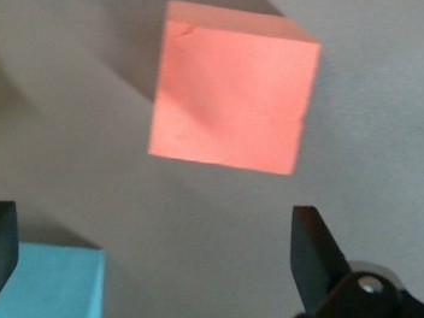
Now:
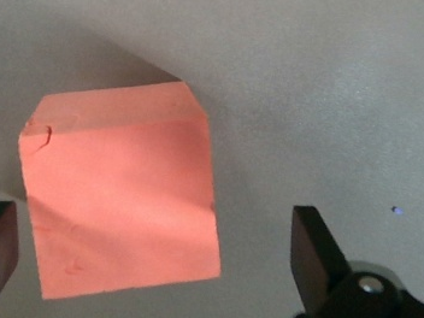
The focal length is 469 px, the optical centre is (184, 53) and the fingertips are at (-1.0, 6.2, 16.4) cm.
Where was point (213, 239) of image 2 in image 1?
[294, 143]
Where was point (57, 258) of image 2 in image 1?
[169, 125]
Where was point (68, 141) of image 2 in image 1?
[203, 36]
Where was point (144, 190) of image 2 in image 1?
[252, 90]
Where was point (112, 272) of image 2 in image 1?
[208, 148]
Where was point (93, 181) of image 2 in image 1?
[215, 72]
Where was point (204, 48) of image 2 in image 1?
out of view
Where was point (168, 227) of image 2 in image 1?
[262, 123]
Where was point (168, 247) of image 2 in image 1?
[257, 140]
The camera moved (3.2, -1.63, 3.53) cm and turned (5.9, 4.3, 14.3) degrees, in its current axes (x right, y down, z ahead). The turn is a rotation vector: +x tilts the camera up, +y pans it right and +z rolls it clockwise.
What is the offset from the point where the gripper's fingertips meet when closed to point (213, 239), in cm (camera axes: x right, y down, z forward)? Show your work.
Same point in image 1: (294, 143)
Lens distortion: small
Corrected for the turn = (294, 143) rotated by (-5.9, -4.3, -14.3) degrees = (285, 166)
Parallax in y = 166 - 239 = -73 px
Pixels from centre = 166 - 53 = 113 px
Depth = (focal length · move down - pixels from centre · move ahead) / parallax = (469 · (-1.63) - 113 · 3.53) / (-73) = (-764.47 - 398.89) / (-73) = -1163.36 / (-73) = 15.9 cm
Right of the camera = (x - centre x) · depth / focal length = (213 - 184) · 15.9 / 469 = 1.0 cm
Down from the camera = (y - centre y) · depth / focal length = (239 - 53) · 15.9 / 469 = 6.3 cm
Offset = (right, down, depth) - fingertips = (1.0, 6.3, 15.9) - (-1.0, 6.2, 16.4) = (2.0, 0.1, -0.5) cm
Between the fingers? maybe
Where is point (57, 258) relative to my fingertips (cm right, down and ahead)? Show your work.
Same point in image 1: (169, 125)
Lens distortion: small
Corrected for the turn = (169, 125) rotated by (-5.9, -4.3, -14.3) degrees = (158, 181)
Parallax in x = 158 - 57 = 101 px
Pixels from centre = 158 - 184 = -26 px
Depth = (focal length · move right - pixels from centre · move ahead) / parallax = (469 · 3.2 - (-26) · 3.53) / 101 = (1500.8 - (-91.78)) / 101 = 1592.58 / 101 = 15.8 cm
Right of the camera = (x - centre x) · depth / focal length = (57 - 184) · 15.8 / 469 = -4.3 cm
Down from the camera = (y - centre y) · depth / focal length = (258 - 53) · 15.8 / 469 = 6.9 cm
Offset = (right, down, depth) - fingertips = (-4.3, 6.9, 15.8) - (-1.0, 6.2, 16.4) = (-3.3, 0.7, -0.6) cm
Between the fingers? maybe
